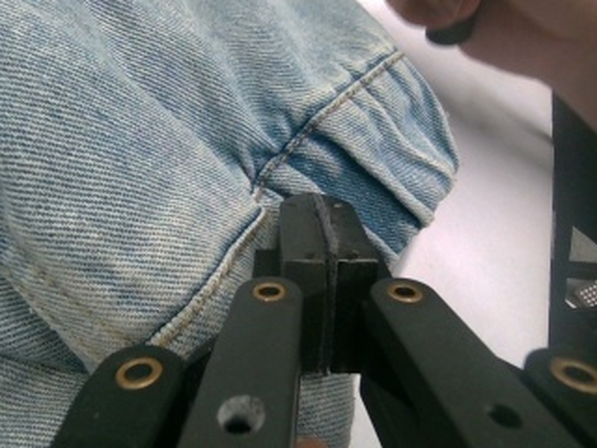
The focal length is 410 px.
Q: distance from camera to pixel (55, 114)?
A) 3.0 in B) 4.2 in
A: A) 3.0 in
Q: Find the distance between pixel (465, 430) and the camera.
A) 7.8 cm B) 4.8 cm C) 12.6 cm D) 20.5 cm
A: B) 4.8 cm
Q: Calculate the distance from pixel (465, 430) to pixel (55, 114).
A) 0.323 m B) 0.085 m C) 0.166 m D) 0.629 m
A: B) 0.085 m
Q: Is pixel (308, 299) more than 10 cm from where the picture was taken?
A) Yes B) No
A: B) No
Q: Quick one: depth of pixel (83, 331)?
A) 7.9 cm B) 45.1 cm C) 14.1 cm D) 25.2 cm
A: A) 7.9 cm
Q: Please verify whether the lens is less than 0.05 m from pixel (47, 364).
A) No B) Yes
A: A) No
